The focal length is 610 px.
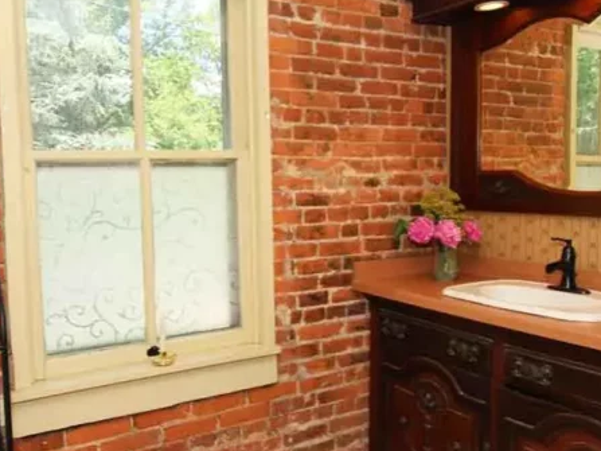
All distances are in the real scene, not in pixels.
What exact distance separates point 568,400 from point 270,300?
1.18 m

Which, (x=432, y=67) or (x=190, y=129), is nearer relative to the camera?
(x=190, y=129)

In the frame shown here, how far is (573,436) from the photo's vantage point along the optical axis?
1.96 m

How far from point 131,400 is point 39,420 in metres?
0.33

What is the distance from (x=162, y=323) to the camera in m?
2.42

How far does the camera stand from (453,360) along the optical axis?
2.39m

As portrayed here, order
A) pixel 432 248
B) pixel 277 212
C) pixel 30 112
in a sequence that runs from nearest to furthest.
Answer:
pixel 30 112
pixel 277 212
pixel 432 248

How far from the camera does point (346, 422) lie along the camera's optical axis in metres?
2.88

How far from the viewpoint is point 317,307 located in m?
2.75

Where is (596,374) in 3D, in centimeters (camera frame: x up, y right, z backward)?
(-45, 89, -188)

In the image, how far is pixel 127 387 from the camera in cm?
226

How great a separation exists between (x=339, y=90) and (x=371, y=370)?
1.30 metres

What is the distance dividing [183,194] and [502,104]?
5.02ft

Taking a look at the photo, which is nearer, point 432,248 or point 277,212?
point 277,212

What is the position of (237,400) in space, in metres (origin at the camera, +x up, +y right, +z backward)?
(-0.74, -0.27, -2.55)

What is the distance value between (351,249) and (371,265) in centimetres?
14

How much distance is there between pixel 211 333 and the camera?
253cm

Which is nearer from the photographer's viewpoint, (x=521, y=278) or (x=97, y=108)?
(x=97, y=108)

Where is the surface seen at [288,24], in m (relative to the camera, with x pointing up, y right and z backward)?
(0.85, -0.05, -2.59)

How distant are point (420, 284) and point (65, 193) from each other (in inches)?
60.3

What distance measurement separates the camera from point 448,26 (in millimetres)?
3056

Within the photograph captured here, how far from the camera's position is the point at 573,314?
78.4 inches

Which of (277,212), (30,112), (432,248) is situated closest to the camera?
(30,112)
